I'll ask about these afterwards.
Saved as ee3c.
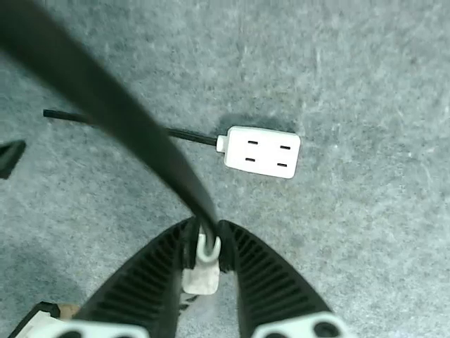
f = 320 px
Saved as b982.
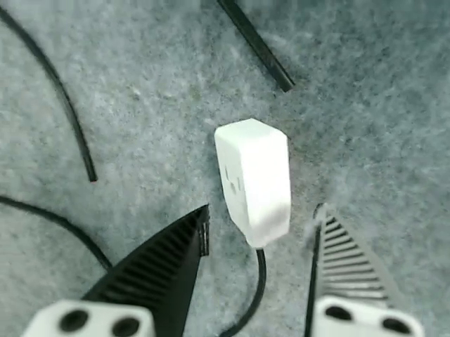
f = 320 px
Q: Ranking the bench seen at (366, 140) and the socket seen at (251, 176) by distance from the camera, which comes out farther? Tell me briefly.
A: The bench is the more distant one.
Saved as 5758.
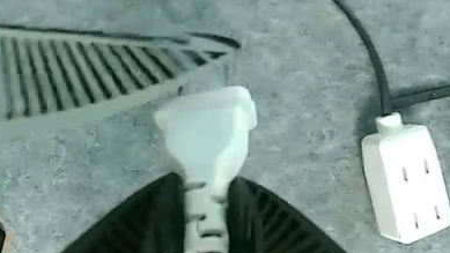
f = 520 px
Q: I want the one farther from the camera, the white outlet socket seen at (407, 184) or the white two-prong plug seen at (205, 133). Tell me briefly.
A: It would be the white outlet socket.
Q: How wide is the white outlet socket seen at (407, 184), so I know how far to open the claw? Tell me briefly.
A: Somewhere near 3.2 cm.
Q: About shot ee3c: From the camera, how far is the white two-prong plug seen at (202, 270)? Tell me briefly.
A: It's roughly 11.9 cm from the lens.
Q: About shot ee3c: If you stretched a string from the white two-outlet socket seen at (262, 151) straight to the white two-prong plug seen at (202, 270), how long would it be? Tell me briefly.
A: Somewhere around 11.0 cm.
